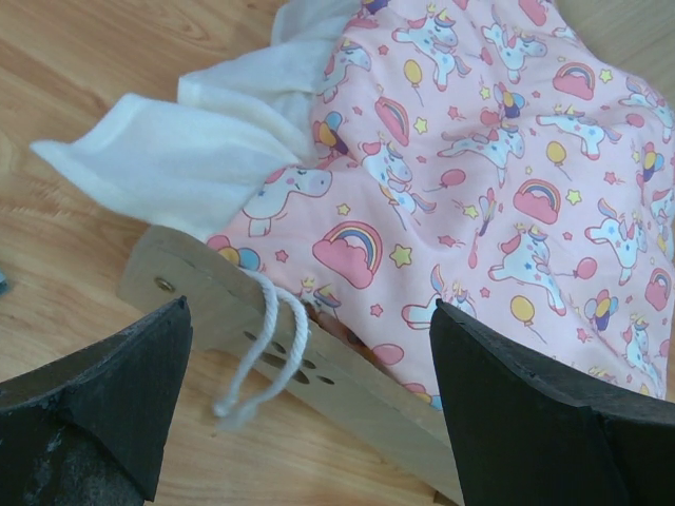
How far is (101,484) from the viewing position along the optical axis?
0.083m

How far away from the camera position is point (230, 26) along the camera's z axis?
1.403ft

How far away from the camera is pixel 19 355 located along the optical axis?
0.278 m

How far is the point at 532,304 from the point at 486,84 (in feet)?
0.507

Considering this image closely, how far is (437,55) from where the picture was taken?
12.11 inches

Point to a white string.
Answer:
(271, 342)

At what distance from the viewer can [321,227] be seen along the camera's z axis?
23.7cm

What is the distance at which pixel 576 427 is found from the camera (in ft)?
0.229

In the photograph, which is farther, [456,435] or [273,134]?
[273,134]

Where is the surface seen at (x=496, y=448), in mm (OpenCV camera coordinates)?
(34, 42, 98)

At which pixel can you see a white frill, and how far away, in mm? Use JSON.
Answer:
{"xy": [177, 158], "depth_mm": 258}

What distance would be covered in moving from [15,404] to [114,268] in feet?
0.919

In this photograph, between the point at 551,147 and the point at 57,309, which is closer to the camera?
the point at 57,309

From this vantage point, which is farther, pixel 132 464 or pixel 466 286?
pixel 466 286

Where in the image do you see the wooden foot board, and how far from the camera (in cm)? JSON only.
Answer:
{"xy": [198, 296], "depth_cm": 23.8}

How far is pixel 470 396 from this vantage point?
0.113 metres

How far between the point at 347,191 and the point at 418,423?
126mm

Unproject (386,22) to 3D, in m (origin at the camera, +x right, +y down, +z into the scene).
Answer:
(0.032, -0.151, 0.299)

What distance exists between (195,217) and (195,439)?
0.165 meters

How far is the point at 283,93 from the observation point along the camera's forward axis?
0.944 feet
